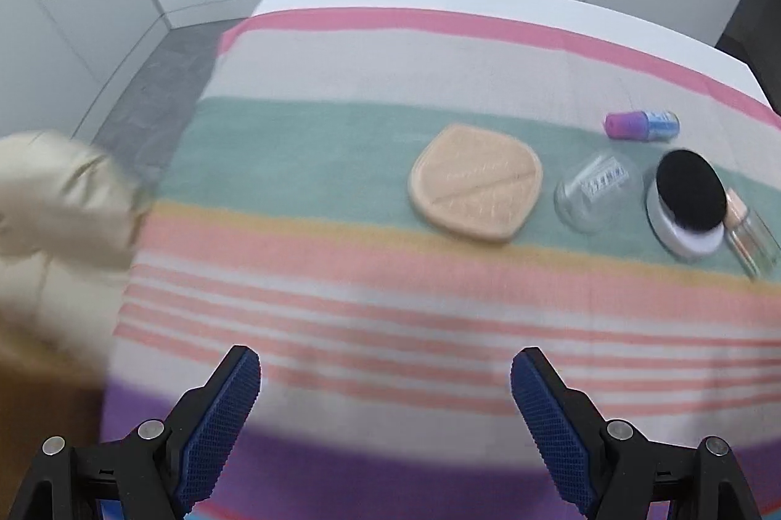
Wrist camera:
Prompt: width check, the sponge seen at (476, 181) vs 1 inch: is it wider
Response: yes

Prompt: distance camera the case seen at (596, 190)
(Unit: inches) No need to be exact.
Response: around 7 inches

